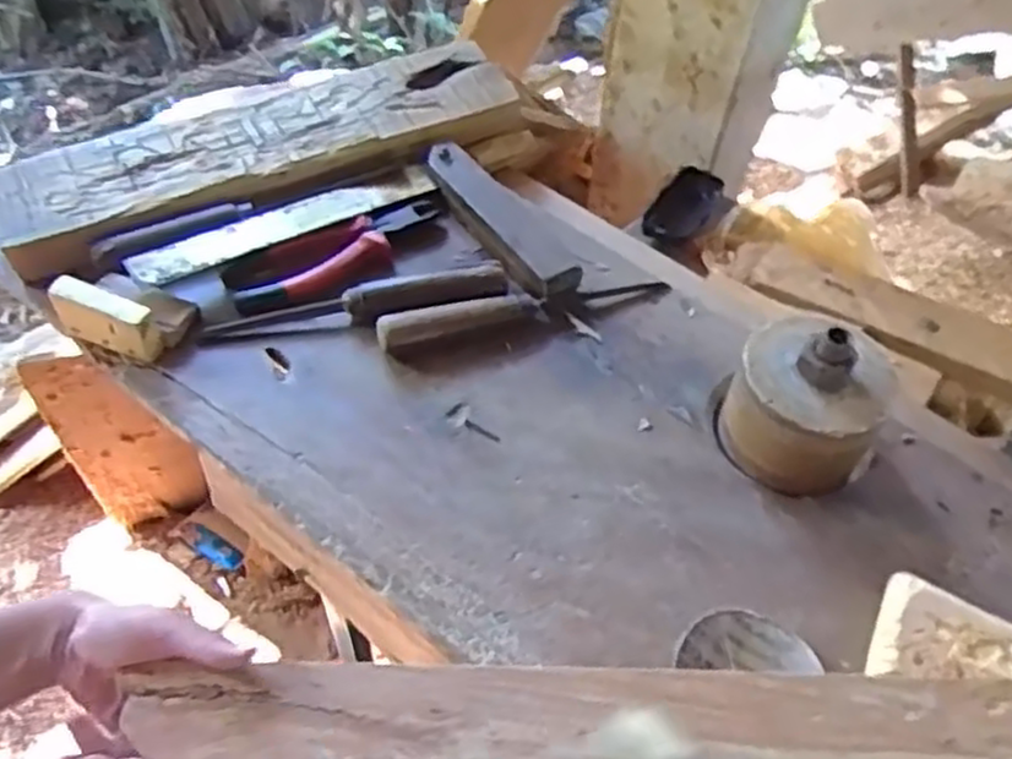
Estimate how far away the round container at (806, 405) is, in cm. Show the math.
Edge pixels: (851, 326), (777, 491)
Actual size across the view ≈ 12.4 cm
Size in the image = √((851 − 777)² + (491 − 326)²) = 181 px
Focal length ≈ 880 px
Distance = focal length × actual size ÷ size in the image = 880 × 12.4 ÷ 181 = 60.3 cm
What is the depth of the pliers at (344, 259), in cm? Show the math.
Edge pixels: (240, 314), (440, 209)
Actual size across the view ≈ 18.8 cm
Size in the image = √((440 − 240)² + (314 − 209)²) = 226 px
Distance = focal length × actual size ÷ size in the image = 880 × 18.8 ÷ 226 = 73.2 cm
